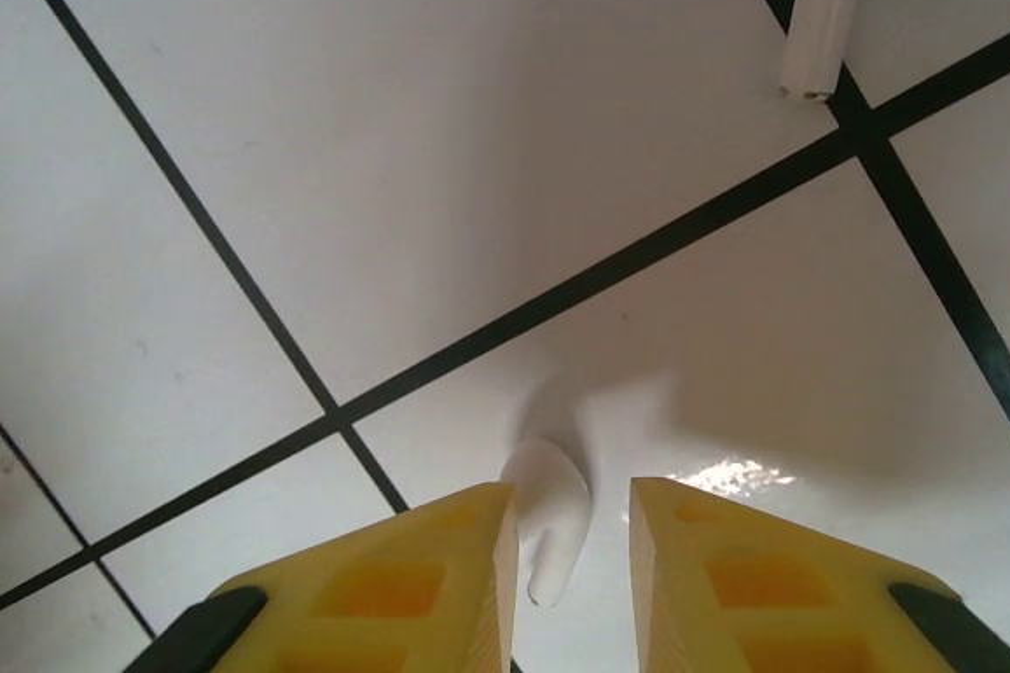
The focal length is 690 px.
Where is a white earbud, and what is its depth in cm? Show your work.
Pixel: (546, 513)
Endpoints: (533, 438), (568, 581)
Apparent span = sqrt((568 - 533)^2 + (581 - 438)^2) = 147 px
True span: about 2.5 cm
Depth = focal length * true span / apparent span = 690 * 2.5 / 147 = 11.7 cm
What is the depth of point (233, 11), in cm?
10.7
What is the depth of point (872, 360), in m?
0.09
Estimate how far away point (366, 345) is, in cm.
11.9
